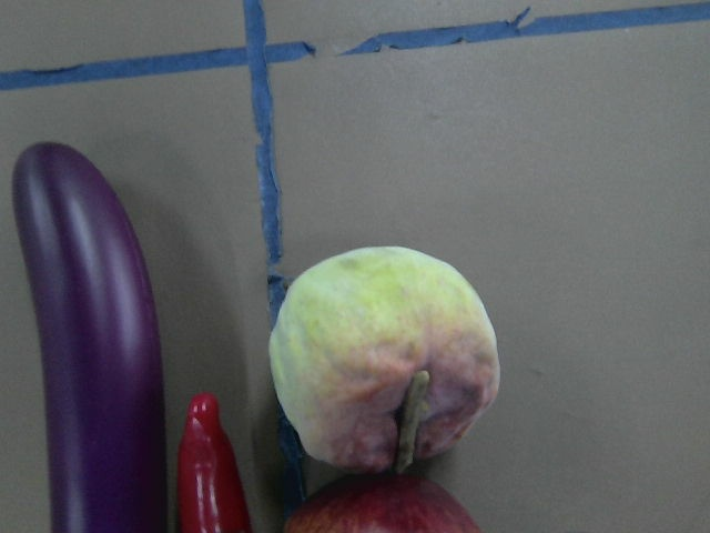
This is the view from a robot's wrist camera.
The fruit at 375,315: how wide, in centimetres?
The fruit at 375,315: about 7.5cm.
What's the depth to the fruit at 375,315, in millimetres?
Depth: 158mm.
